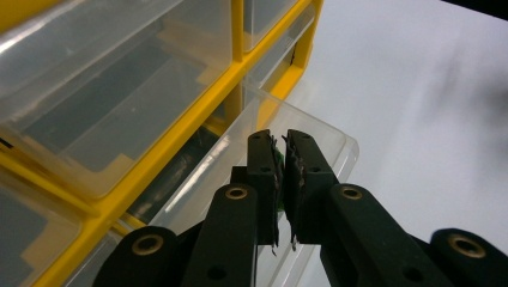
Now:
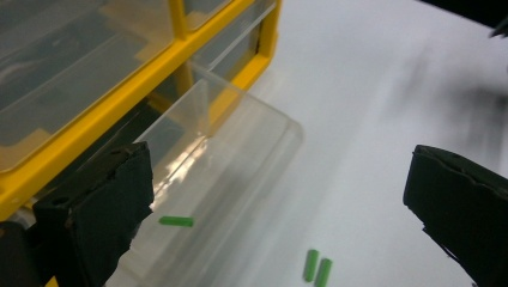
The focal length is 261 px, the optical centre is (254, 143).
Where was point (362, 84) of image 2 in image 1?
[395, 90]
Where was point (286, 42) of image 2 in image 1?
[316, 50]
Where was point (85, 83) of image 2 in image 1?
[163, 110]
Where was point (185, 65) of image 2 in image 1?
[238, 84]
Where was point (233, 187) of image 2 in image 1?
hidden
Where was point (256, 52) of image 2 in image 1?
[291, 63]
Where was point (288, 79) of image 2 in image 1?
[321, 88]
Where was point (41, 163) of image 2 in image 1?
[128, 187]
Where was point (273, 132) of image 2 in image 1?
[330, 147]
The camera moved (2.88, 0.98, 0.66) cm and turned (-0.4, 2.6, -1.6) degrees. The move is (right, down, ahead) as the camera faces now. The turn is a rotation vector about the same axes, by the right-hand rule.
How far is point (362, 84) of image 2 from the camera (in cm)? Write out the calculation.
Match in image 1: (395, 90)
Lens distortion: small
Corrected for the turn = (395, 90) rotated by (0.4, -2.6, 1.6) degrees = (382, 93)
Disparity in x = 382 - 362 = 20 px
Pixels from centre = 382 - 254 = 128 px
Depth = (focal length * move right - pixels from centre * move ahead) / disparity = (261 * 2.88 - 128 * 0.66) / 20 = (751.68 - 84.48) / 20 = 667.2 / 20 = 33.4 cm
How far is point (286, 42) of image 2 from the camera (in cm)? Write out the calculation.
Match in image 1: (316, 50)
Lens distortion: small
Corrected for the turn = (316, 50) rotated by (0.4, -2.6, 1.6) degrees = (306, 50)
Disparity in x = 306 - 286 = 20 px
Pixels from centre = 306 - 254 = 52 px
Depth = (focal length * move right - pixels from centre * move ahead) / disparity = (261 * 2.88 - 52 * 0.66) / 20 = (751.68 - 34.32) / 20 = 717.36 / 20 = 35.9 cm
